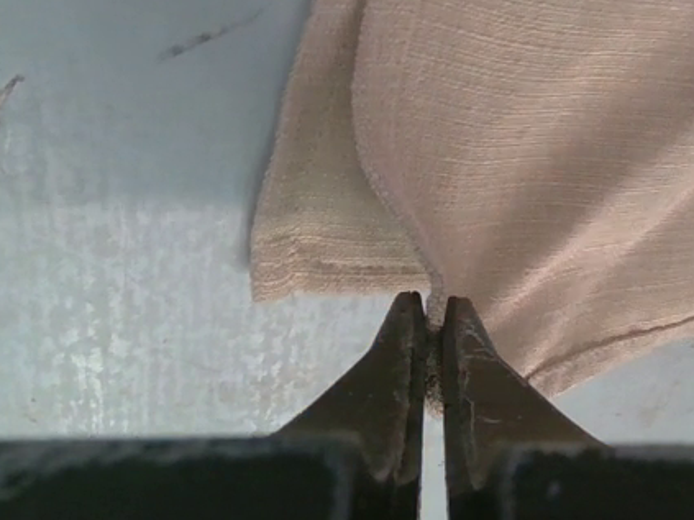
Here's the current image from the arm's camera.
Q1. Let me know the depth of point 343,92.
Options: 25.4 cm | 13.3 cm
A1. 13.3 cm

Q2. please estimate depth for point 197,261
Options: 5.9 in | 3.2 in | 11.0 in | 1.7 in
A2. 5.9 in

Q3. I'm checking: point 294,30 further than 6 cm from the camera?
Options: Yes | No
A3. Yes

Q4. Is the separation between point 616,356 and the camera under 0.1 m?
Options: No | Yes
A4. No

